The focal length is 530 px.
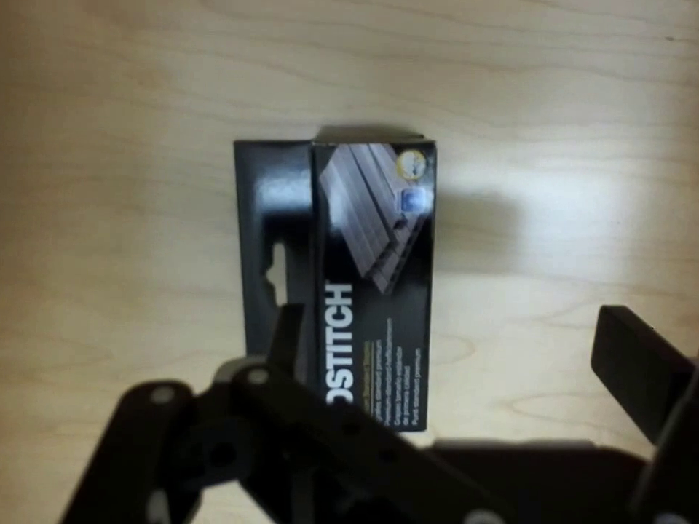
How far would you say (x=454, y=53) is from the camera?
0.19m

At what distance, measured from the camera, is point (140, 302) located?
21.9 cm

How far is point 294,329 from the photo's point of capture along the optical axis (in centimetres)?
13.9

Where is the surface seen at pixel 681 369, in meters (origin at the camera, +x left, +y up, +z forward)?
(-0.077, -0.025, 0.124)

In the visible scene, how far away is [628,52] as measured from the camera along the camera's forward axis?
0.638 feet

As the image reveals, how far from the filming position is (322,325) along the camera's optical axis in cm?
19.9

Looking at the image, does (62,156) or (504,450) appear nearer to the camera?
(504,450)

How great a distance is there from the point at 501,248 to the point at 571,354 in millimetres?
58

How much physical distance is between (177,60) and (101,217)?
0.07m

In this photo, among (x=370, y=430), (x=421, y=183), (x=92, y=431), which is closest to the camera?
(x=370, y=430)

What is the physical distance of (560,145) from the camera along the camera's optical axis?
0.668ft

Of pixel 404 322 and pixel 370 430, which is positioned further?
pixel 404 322

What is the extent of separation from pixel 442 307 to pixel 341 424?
0.449 feet

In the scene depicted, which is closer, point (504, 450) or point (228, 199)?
point (504, 450)

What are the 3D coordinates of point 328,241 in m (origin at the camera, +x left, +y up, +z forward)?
(0.007, 0.007, 0.190)

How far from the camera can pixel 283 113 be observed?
0.20m

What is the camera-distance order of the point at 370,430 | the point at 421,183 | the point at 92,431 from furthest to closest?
the point at 92,431 → the point at 421,183 → the point at 370,430

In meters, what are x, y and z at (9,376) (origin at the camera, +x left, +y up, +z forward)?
(0.145, -0.049, 0.228)

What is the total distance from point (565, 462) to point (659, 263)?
0.16 metres

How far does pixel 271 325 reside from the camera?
0.22 metres

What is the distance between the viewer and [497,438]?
0.24 m

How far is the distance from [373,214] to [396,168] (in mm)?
18

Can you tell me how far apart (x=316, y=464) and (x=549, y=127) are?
0.16m
